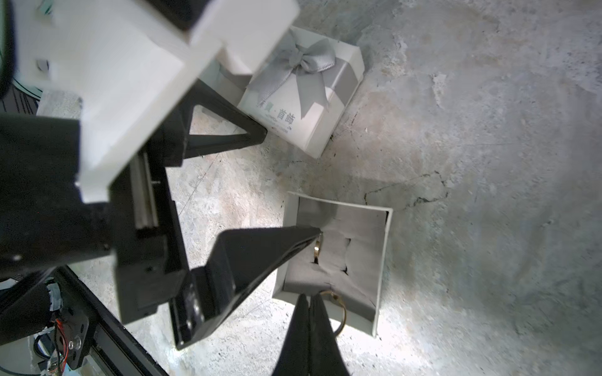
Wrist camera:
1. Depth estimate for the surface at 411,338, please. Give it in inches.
5.7in
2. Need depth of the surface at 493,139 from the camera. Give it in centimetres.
14.0cm
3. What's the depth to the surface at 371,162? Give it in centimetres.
16.6cm
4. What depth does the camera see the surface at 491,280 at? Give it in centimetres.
13.3cm
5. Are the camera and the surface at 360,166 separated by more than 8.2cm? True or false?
true
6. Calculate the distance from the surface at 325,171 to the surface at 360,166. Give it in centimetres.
2.9cm
